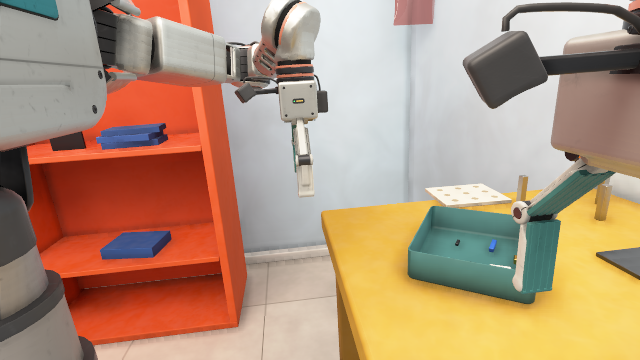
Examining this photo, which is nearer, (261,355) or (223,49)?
(223,49)

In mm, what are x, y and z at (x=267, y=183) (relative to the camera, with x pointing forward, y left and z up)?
(2049, 325, -22)

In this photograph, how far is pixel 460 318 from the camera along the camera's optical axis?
0.427 metres

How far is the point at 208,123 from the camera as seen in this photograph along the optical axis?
1.327m

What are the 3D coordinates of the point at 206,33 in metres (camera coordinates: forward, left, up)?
(0.695, 0.238, 0.307)

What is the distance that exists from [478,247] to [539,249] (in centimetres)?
37.7

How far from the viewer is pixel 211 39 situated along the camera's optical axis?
703 mm

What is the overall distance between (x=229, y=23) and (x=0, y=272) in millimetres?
1727

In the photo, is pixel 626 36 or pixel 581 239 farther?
pixel 581 239

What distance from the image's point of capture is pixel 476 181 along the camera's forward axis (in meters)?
1.372

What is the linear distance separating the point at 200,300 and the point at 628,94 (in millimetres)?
1893

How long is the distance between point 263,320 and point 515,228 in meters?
1.335

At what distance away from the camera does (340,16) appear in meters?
1.831

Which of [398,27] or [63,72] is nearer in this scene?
[63,72]

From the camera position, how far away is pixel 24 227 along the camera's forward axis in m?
0.362

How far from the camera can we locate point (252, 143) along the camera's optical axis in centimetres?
197.0

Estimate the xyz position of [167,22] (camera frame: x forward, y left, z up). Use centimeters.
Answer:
(62.0, 28.6, 29.5)

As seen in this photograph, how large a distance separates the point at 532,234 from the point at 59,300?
494mm

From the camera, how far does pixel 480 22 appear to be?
4.105 ft

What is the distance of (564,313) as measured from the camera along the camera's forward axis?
16.71 inches

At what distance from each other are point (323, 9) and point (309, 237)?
136.7cm

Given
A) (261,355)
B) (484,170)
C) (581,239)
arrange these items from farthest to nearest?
(261,355), (484,170), (581,239)

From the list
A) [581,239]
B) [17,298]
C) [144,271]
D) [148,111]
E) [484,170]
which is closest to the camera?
[17,298]
